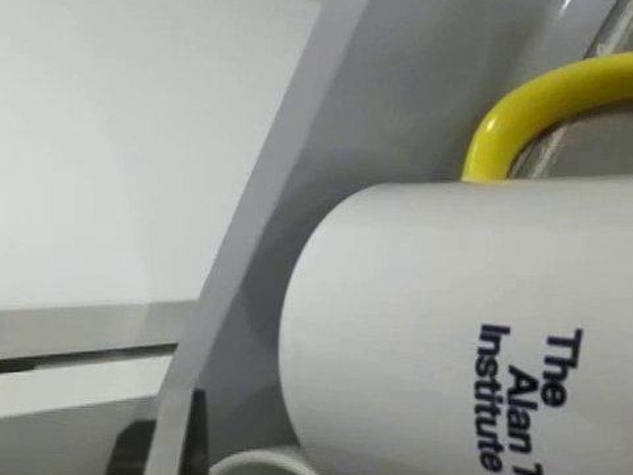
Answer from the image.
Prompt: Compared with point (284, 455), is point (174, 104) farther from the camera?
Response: yes

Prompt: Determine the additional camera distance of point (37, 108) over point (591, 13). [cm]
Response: 15.2

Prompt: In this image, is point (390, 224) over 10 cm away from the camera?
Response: yes

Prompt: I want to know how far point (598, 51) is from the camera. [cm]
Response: 24.4

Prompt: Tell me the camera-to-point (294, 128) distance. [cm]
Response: 22.7

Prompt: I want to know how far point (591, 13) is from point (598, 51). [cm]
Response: 1.0

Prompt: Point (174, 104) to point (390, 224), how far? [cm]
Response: 28.8

